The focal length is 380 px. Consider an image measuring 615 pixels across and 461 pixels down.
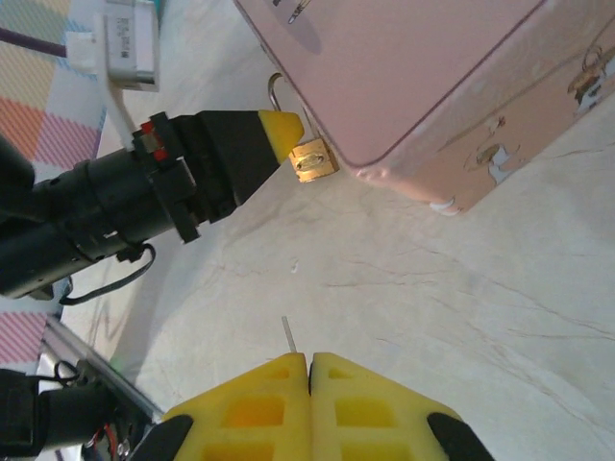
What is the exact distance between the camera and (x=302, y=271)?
0.906ft

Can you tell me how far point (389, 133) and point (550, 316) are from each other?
121 mm

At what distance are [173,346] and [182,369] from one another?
0.03 m

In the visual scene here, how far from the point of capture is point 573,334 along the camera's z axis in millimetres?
162

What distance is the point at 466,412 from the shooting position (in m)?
0.18

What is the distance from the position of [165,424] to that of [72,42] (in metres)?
0.22

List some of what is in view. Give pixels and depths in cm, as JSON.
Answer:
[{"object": "key", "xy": [289, 334], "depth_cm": 27.3}, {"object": "padlock", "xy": [313, 160], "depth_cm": 25.9}]

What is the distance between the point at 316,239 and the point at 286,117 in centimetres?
8.7

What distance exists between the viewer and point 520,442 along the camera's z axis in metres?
0.17

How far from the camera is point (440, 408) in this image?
0.07 meters

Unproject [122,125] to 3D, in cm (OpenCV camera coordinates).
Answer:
(-9.8, -5.8, 20.4)

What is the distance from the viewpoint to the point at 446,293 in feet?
0.67

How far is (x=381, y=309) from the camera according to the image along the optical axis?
227mm

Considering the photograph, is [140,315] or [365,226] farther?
[140,315]

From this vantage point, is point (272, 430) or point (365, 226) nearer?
point (272, 430)

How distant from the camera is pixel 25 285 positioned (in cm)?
20.6

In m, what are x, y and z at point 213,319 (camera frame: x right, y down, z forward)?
(-0.080, 0.079, 0.338)

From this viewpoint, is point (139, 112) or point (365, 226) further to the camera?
point (139, 112)
